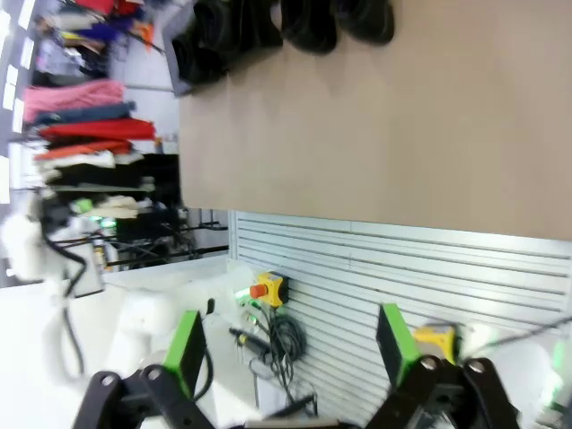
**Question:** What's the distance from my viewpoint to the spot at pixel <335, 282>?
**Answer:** From the lens, the spot at pixel <335, 282> is about 30.5 in away.

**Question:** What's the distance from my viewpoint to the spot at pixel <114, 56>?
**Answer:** From the lens, the spot at pixel <114, 56> is about 177.4 in away.

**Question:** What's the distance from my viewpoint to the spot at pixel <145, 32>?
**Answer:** From the lens, the spot at pixel <145, 32> is about 152.3 in away.

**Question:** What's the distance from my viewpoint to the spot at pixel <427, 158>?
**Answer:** From the lens, the spot at pixel <427, 158> is about 17.2 in away.

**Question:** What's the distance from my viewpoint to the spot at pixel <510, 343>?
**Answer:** From the lens, the spot at pixel <510, 343> is about 17.4 in away.

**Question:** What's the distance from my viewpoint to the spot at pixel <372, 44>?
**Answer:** From the lens, the spot at pixel <372, 44> is about 18.9 in away.

